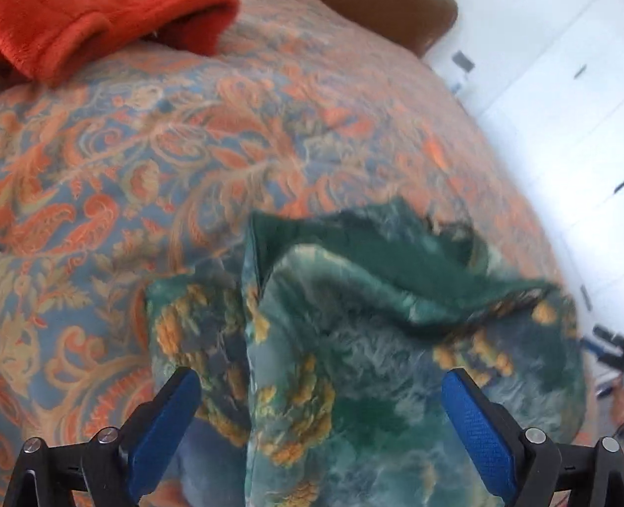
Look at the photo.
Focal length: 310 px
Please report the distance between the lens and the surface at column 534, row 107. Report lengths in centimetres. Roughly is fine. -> About 149 centimetres.
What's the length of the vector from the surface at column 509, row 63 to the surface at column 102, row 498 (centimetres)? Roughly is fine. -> About 251 centimetres.
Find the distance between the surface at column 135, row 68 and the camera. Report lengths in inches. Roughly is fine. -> About 12 inches.
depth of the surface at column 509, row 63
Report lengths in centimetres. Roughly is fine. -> About 153 centimetres.
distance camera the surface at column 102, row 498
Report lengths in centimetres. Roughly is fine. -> About 4 centimetres.
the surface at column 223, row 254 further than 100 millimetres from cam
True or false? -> True.
